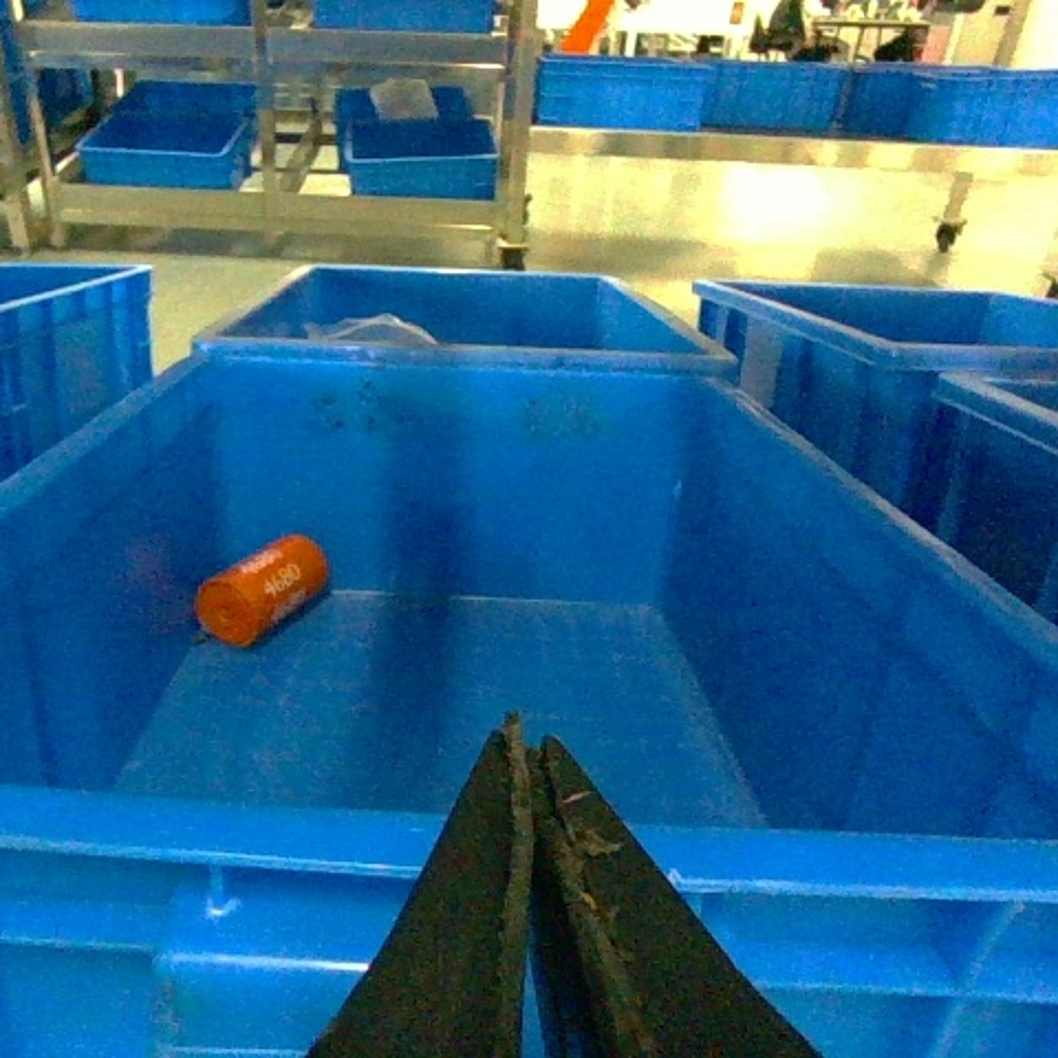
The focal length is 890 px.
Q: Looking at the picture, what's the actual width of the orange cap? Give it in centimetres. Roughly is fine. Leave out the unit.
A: 4
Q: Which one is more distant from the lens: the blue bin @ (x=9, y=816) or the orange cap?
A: orange cap
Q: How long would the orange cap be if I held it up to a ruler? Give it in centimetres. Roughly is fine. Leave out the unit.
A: 9
